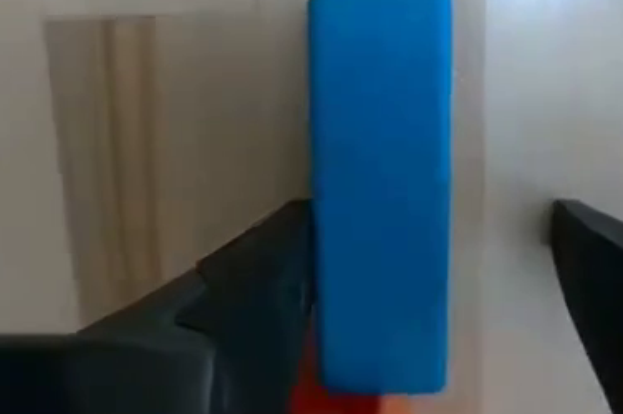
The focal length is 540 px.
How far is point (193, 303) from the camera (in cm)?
6.3
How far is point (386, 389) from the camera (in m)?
0.099
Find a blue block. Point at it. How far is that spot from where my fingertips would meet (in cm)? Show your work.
Where the fingertips would meet: at (440, 223), depth ≈ 10.9 cm
Blue block: at (378, 25), depth ≈ 8.8 cm
Ahead = object depth - fingertip depth = 8.8 - 10.9 = -2.1 cm
Right of the fingertips ≈ -1.2 cm
Down from the fingertips ≈ -3.6 cm
Total distance = sqrt(ahead^2 + right^2 + down^2) = sqrt((-2.1)^2 + (-1.2)^2 + (-3.6)^2) = 4.3 cm
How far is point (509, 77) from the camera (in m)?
0.106
